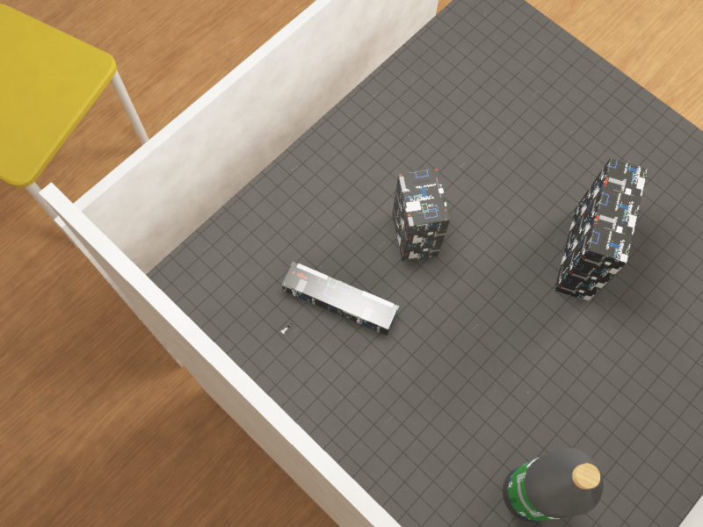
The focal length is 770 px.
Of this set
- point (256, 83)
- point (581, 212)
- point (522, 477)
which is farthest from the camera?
point (256, 83)

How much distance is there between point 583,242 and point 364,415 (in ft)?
1.49

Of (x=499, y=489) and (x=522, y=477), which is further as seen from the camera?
(x=499, y=489)

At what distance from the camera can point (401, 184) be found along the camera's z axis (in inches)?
49.40

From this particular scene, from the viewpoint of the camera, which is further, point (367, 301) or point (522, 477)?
point (367, 301)

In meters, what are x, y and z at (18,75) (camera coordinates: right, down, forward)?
(-0.882, -0.499, 2.037)

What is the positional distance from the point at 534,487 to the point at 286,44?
879mm

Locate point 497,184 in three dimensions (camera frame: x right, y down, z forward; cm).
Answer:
(27.3, -14.8, 143.7)

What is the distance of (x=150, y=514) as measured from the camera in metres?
2.09

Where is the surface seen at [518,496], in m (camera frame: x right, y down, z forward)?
(0.247, 0.344, 1.137)

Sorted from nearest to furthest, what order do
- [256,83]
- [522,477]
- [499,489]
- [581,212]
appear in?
[522,477], [499,489], [581,212], [256,83]

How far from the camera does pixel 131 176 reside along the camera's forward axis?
1321 mm

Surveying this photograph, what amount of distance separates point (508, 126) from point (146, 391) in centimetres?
131.3

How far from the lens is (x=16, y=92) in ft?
6.62

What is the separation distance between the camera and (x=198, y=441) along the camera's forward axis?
2.16 m

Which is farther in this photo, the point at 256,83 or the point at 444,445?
the point at 256,83

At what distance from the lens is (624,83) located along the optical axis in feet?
4.98

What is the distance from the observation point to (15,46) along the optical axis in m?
2.07

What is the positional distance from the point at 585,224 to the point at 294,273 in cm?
49.3

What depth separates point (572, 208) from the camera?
1.42 metres

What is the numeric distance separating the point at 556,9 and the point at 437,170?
1.72m

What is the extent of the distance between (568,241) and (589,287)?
108 millimetres

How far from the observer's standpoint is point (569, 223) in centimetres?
141.1
